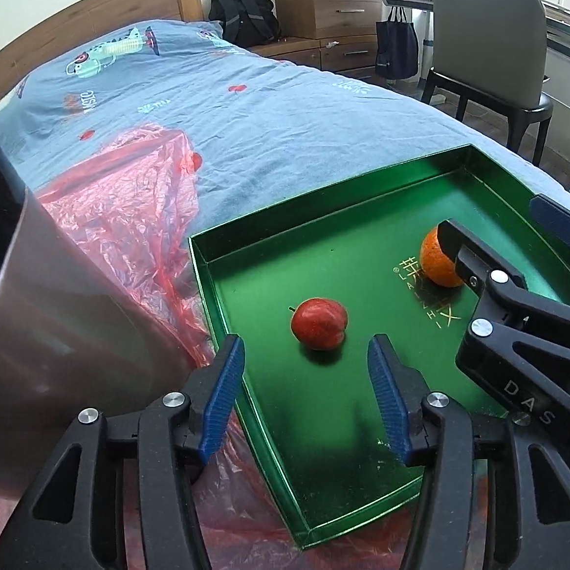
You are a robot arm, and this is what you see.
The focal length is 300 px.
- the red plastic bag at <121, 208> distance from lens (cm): 28.3
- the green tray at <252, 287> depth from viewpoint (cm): 22.4
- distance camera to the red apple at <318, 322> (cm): 17.1
